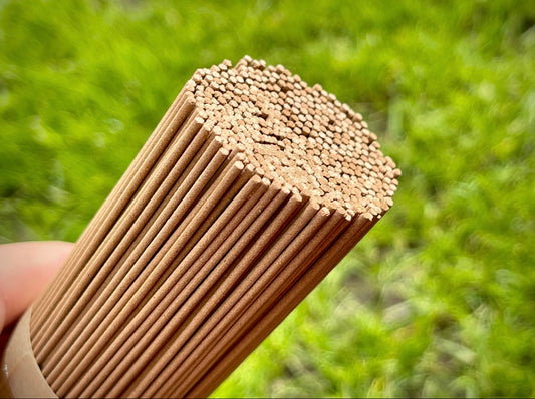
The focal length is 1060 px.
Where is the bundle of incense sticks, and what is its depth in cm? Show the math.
Position in the image: (211, 237)
Edges: (57, 393), (340, 104)
Apparent span = √((340 - 57)² + (393 - 104)²) = 404 px
True span ≈ 6.3 cm
Distance from the camera = focal length × true span / apparent span = 1060 × 6.3 / 404 = 16.5 cm
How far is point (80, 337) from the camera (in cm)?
17.6
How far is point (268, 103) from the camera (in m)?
0.169
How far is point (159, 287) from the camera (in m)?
0.165
